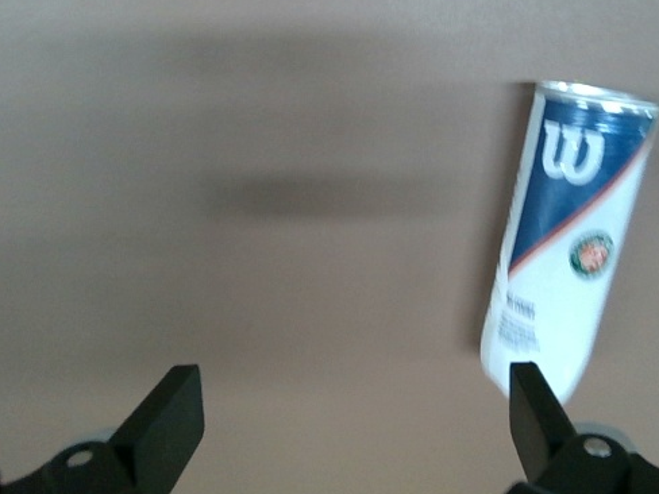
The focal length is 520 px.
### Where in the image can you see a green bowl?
I can't see the green bowl here.

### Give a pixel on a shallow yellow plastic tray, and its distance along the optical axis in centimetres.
The camera can't see the shallow yellow plastic tray from here.

